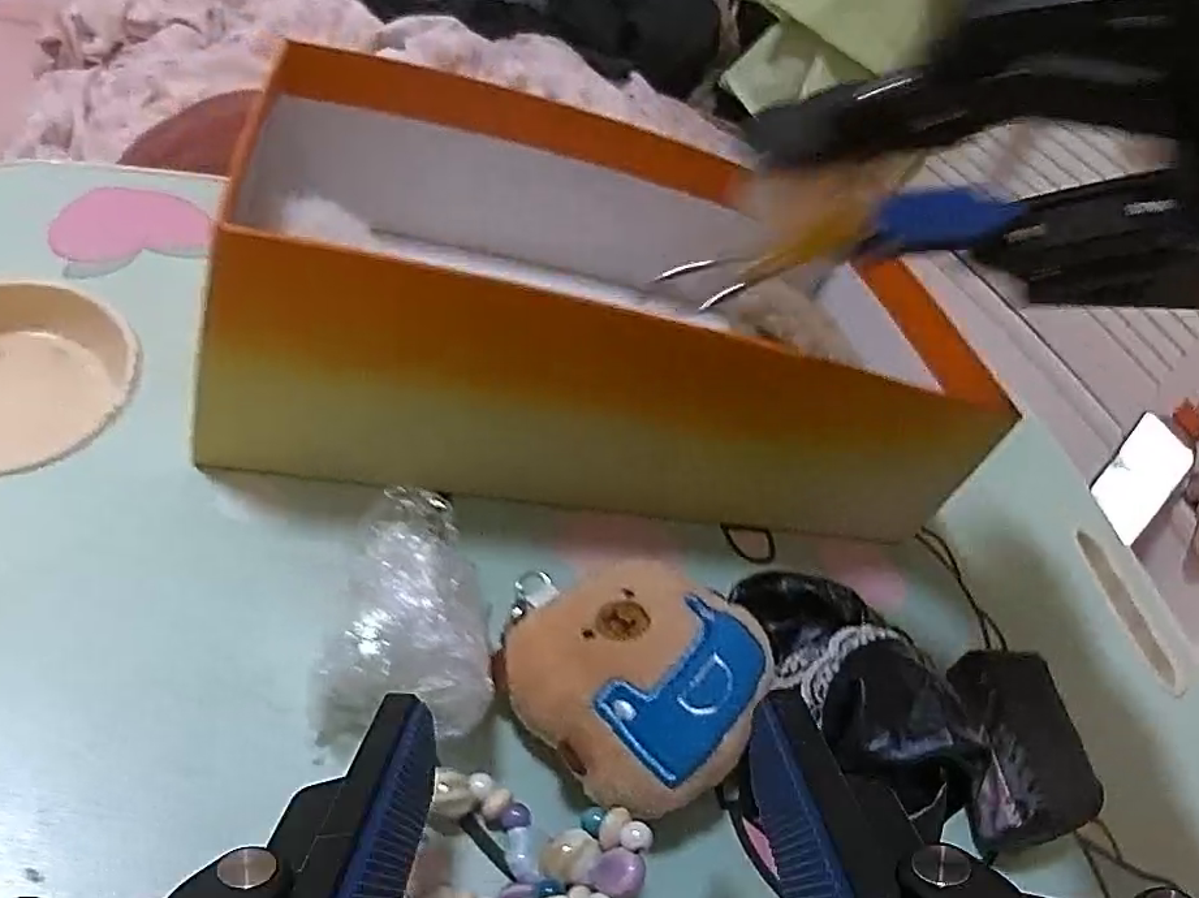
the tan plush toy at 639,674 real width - 4.8 centimeters
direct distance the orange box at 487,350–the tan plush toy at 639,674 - 7.4 centimeters
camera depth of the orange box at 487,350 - 16.8 centimeters
